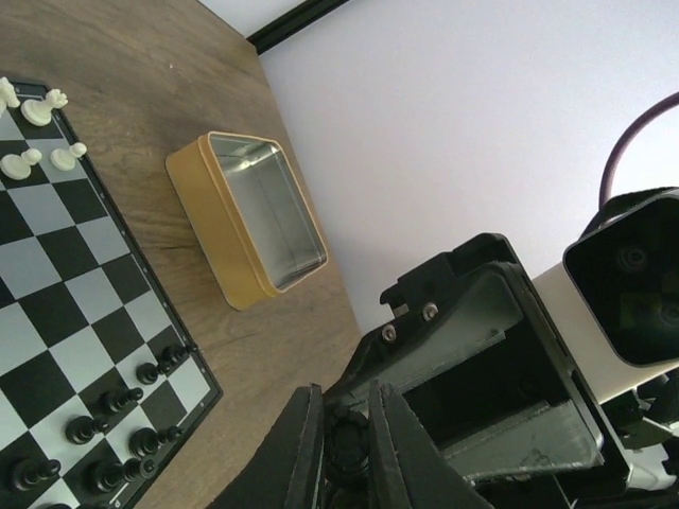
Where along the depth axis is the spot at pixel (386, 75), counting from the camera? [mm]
779 millimeters from the camera.

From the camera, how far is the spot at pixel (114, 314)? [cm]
Its depth is about 28.9 centimeters.

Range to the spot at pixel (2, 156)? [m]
It's 0.257 meters away.

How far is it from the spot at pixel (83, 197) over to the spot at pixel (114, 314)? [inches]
approx 3.5 inches

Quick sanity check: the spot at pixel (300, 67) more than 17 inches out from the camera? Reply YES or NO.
YES.

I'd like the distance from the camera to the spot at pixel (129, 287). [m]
That's 0.310 meters.

